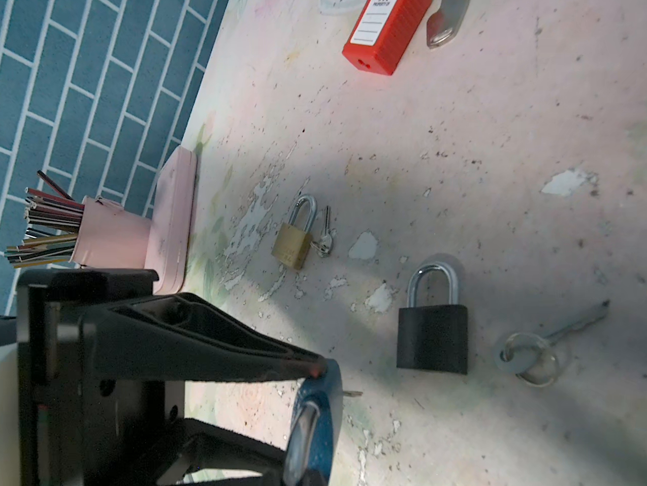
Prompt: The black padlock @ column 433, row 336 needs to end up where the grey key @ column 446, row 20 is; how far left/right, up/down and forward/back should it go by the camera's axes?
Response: 2.6 cm to the right, then 16.7 cm up, then 4.3 cm forward

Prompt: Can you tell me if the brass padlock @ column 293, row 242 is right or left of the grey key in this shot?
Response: Left

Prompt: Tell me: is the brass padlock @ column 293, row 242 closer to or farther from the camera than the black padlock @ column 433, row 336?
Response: Farther

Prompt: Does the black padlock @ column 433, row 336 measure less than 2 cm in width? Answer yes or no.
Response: No

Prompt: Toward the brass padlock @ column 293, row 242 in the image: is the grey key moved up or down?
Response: Down

